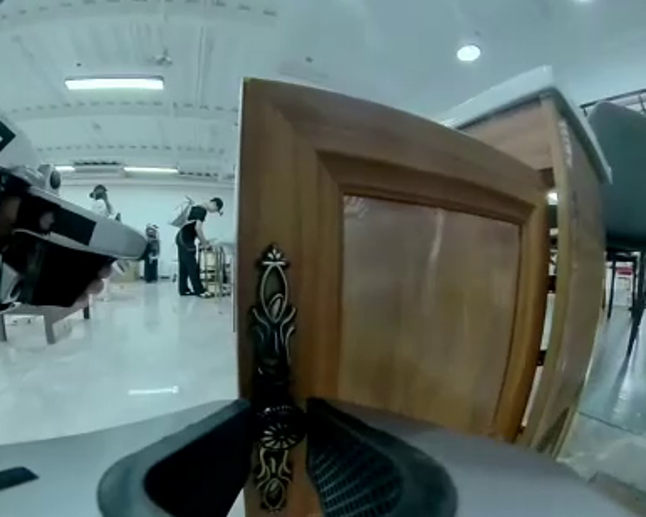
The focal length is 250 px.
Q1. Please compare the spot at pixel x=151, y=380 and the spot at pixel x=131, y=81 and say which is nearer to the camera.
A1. spot at pixel x=151, y=380

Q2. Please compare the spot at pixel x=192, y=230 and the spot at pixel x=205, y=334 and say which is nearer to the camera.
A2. spot at pixel x=205, y=334

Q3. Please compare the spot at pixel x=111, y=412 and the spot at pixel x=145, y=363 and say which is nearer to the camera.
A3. spot at pixel x=111, y=412

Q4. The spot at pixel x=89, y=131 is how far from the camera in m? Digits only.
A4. 3.04

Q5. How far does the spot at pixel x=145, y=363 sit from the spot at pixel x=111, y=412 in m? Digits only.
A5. 0.50

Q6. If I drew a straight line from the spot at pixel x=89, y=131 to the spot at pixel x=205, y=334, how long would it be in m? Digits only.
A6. 4.37

